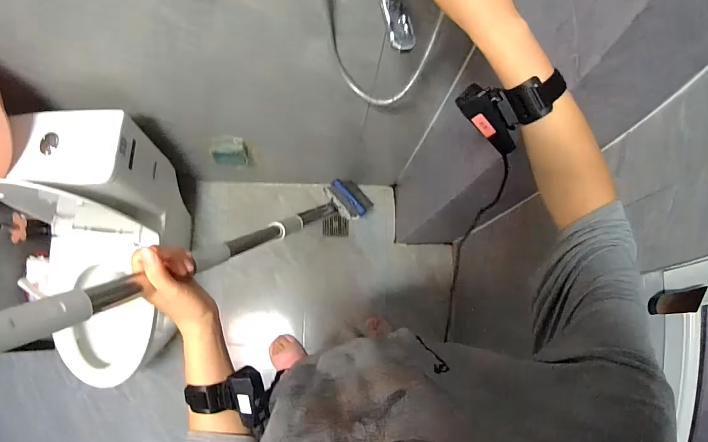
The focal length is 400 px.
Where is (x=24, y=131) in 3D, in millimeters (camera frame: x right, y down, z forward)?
(-904, -219, 797)

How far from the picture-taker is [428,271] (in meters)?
1.309

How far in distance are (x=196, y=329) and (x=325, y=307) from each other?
92.1 centimetres

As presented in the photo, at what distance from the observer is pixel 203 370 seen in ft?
1.236

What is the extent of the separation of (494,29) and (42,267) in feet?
3.957

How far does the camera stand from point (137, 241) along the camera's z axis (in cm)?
94.2

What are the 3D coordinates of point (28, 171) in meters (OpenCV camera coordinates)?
(-0.684, -0.079, 0.629)

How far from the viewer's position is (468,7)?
28.9cm

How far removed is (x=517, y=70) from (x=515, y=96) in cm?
2.3

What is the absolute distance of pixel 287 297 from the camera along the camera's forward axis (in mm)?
1275

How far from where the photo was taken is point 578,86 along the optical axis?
40.3 cm

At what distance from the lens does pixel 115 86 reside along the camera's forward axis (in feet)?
2.395

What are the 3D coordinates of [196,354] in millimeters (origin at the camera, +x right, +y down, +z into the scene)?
(-156, 145, 375)

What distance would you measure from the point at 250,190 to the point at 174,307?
1053 mm

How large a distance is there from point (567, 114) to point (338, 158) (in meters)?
0.940

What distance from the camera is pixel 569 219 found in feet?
1.061

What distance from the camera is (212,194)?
1361 mm

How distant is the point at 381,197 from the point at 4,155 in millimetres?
1171
